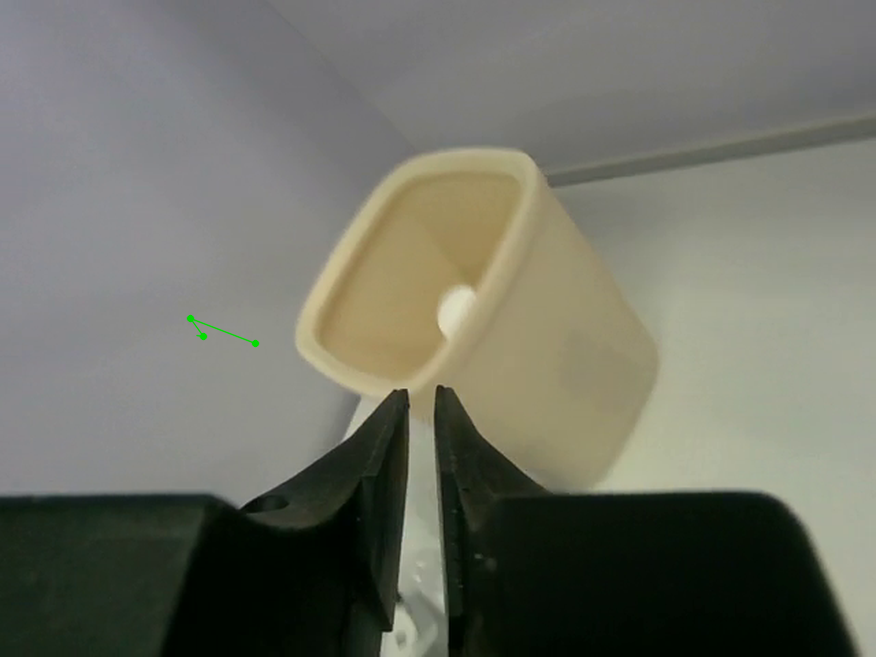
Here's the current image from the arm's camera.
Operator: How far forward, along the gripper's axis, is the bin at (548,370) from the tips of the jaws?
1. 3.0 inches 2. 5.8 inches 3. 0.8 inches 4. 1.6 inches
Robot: 2
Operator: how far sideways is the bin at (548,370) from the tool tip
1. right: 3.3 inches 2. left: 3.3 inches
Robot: 1
